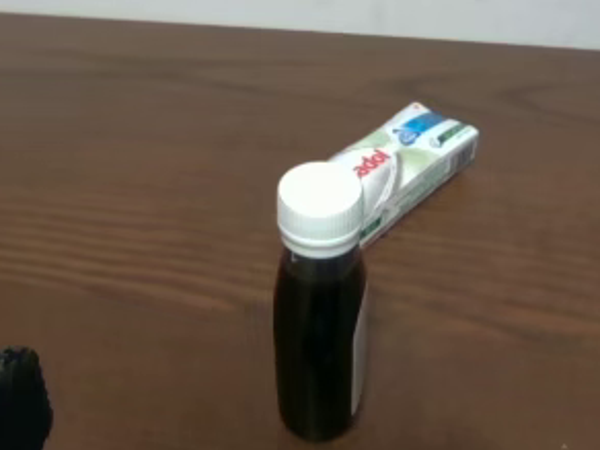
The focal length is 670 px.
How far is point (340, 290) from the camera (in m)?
0.239
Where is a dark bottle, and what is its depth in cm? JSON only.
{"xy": [323, 272], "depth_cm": 23.4}
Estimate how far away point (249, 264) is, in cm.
35.8
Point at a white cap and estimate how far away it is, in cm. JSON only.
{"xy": [323, 204], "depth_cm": 22.7}
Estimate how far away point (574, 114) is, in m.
0.501
